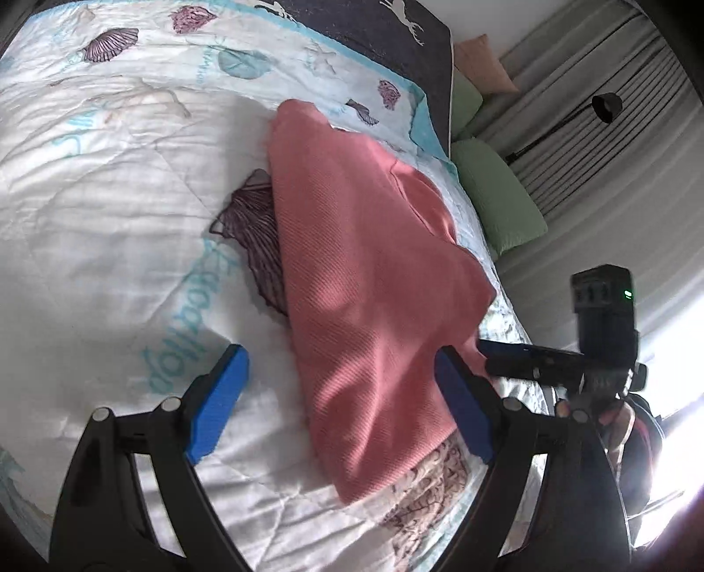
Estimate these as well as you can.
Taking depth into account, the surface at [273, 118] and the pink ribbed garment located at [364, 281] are 0.18 metres apart.
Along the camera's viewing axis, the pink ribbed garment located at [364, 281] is 0.13 metres out.
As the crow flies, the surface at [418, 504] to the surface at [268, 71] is 0.60 metres.
